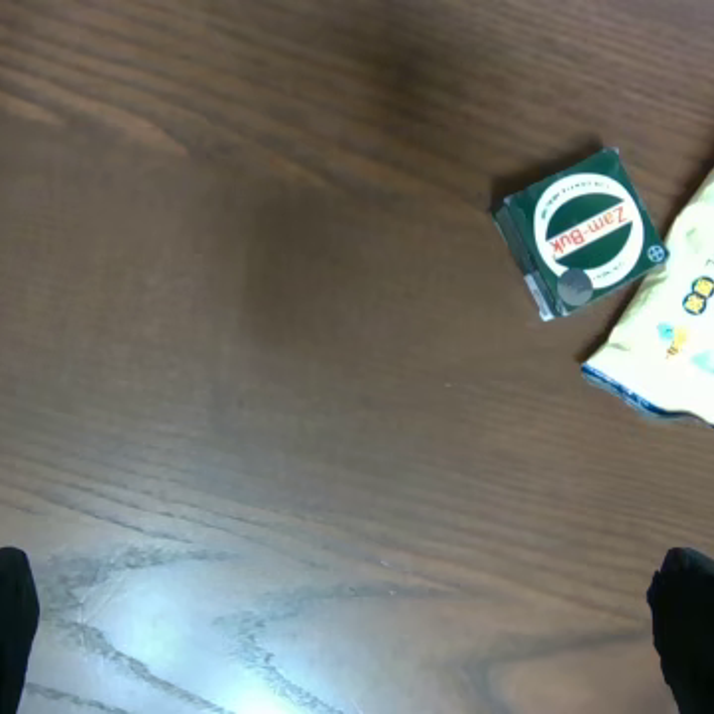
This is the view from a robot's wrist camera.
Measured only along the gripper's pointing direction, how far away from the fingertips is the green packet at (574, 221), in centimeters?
23.3 centimeters
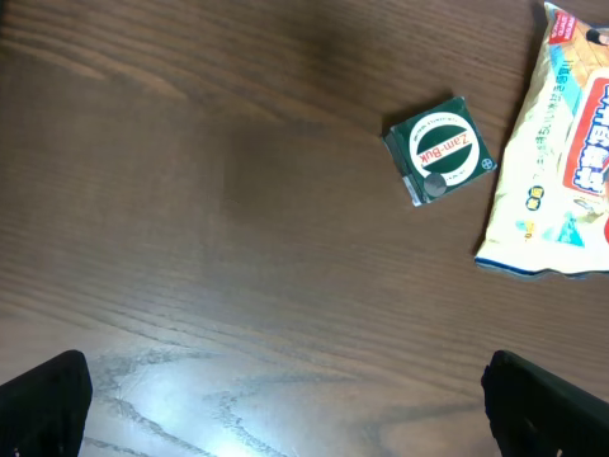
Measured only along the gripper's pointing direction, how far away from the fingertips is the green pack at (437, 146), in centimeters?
23.0 centimeters
